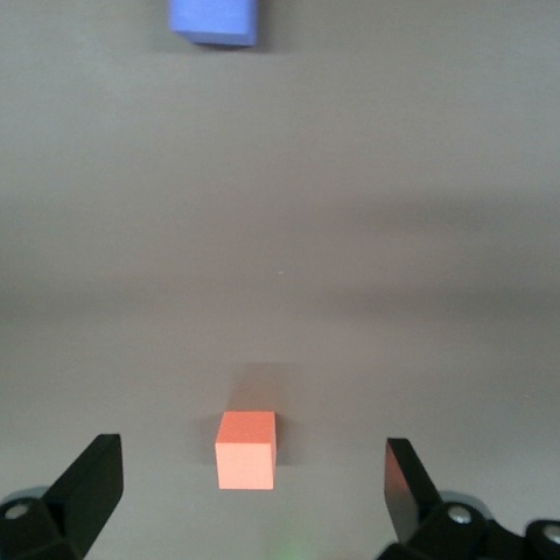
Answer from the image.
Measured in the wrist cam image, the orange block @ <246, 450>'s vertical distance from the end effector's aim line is 16 cm down.
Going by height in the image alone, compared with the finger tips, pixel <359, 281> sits higher.
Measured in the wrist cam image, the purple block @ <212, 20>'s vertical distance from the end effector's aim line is 24 cm up.
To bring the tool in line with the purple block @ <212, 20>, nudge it left.
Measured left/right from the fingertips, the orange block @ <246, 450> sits 3 cm to the left.
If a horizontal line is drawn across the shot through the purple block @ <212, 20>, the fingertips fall below it.
